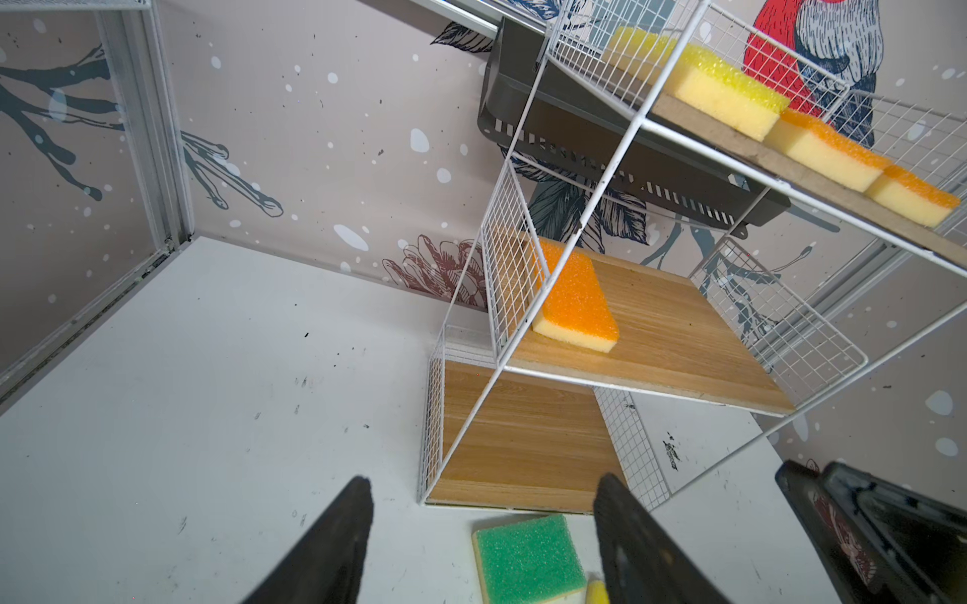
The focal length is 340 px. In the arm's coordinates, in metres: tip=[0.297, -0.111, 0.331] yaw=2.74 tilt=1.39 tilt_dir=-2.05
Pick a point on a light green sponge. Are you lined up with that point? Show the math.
Light green sponge: pixel (529, 558)
Going straight down, the gripper lands: below the image
Gap right in the image: about 0.171 m
Gap up in the image: about 0.083 m
Image right, in the arm's axes = (cos(yaw), sin(yaw)) = (cos(2.74), sin(2.74)) = (-0.920, 0.391)
Image up, in the arm's axes = (-sin(yaw), cos(yaw)) = (-0.391, -0.920)
Move = gap right * image right + gap up * image up = 0.171 * (-0.920, 0.391) + 0.083 * (-0.391, -0.920) = (-0.190, -0.009) m
New position = tip + move = (0.297, -0.111) + (-0.190, -0.009) = (0.107, -0.120) m
Distance to move = sqrt((-0.190)^2 + (-0.009)^2) = 0.190 m
Lined up (within 0.02 m)? 0.190 >= 0.02, so no
